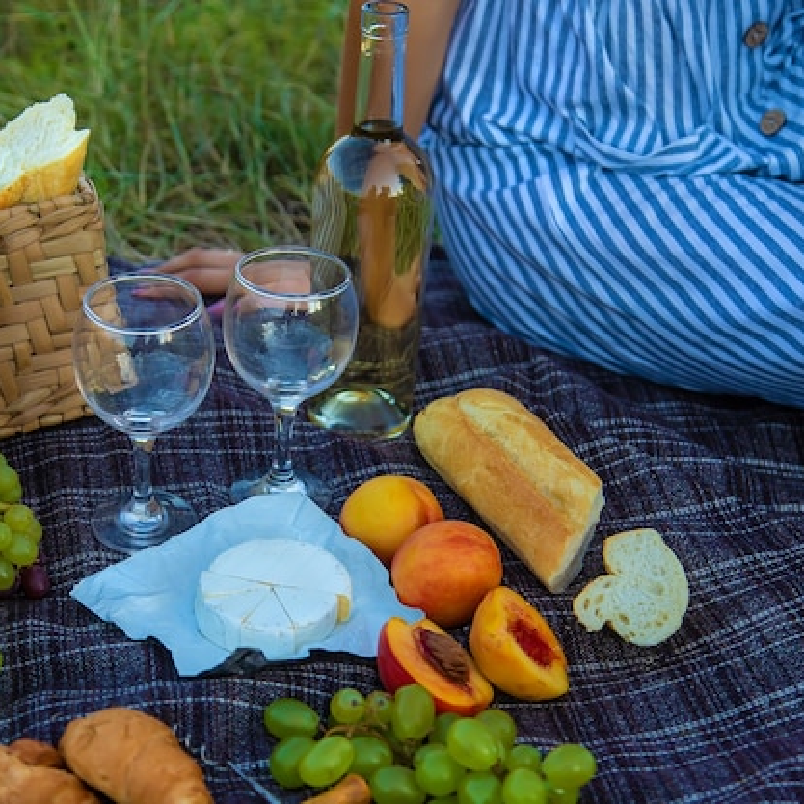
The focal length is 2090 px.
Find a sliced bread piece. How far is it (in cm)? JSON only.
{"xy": [24, 160], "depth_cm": 141.3}
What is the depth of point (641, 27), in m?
1.576
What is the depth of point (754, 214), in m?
1.535
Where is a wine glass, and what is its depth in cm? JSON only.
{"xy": [143, 388], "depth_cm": 131.4}
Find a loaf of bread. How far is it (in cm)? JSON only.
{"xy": [515, 479], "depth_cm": 137.5}
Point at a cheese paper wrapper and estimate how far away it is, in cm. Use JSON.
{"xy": [191, 552], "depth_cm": 133.0}
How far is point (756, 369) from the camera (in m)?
1.564
